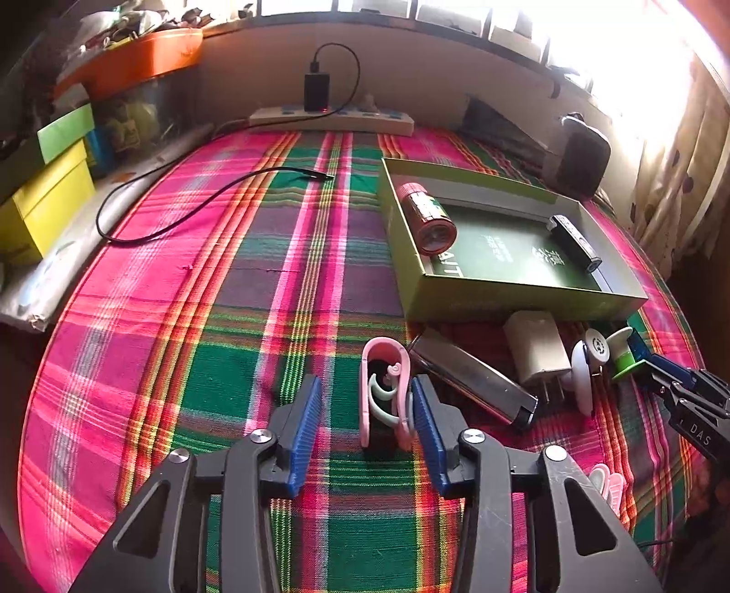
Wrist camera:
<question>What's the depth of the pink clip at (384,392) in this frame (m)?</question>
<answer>roughly 0.119 m</answer>
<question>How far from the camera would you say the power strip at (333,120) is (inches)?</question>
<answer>roughly 13.8 in</answer>
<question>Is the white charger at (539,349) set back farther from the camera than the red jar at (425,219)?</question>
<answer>no</answer>
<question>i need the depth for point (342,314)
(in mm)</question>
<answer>roughly 155 mm</answer>
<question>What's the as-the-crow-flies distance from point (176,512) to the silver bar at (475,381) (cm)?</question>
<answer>roughly 13.1 cm</answer>
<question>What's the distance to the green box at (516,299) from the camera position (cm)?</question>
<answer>roughly 14.2 cm</answer>
